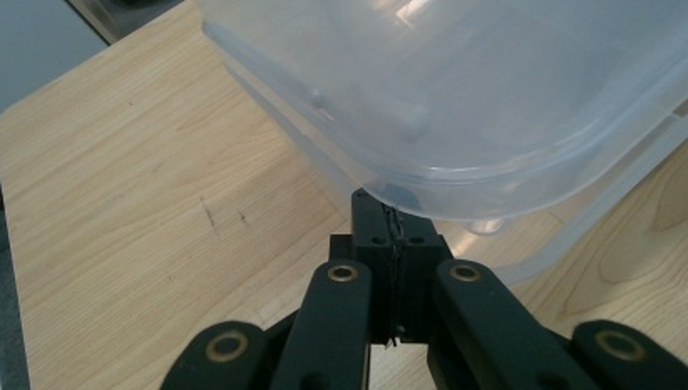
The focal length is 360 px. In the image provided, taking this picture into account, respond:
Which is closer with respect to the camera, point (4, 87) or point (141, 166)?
point (141, 166)

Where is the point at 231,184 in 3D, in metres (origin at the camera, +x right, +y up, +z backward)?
(-0.084, 0.008, -0.273)

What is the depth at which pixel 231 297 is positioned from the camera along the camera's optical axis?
0.232 m

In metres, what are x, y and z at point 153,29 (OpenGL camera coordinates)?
(-0.212, 0.184, -0.399)

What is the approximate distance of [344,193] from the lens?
24.9 cm

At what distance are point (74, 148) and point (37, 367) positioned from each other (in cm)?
19.0

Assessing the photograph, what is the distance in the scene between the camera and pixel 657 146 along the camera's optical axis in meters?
0.217

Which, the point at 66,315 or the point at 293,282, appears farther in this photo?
the point at 66,315

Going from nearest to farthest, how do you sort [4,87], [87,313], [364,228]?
[364,228]
[87,313]
[4,87]

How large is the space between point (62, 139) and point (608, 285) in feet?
1.457

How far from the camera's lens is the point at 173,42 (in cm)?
37.8

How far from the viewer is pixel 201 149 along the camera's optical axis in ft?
0.975

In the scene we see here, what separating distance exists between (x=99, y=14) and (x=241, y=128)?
4.971ft

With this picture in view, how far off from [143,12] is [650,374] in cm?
196.5

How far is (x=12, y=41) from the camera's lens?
1.058 meters

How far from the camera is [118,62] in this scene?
0.382m

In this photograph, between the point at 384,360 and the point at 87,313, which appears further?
the point at 87,313

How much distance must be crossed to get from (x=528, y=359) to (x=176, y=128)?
12.84 inches

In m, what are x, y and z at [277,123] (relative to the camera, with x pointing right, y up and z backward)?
(-0.051, 0.055, -0.276)

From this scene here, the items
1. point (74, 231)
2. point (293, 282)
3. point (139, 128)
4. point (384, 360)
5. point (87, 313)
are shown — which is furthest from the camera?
point (139, 128)

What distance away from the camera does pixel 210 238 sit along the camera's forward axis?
25.6 centimetres

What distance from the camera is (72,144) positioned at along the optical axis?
1.099 feet

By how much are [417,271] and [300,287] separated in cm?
15.6
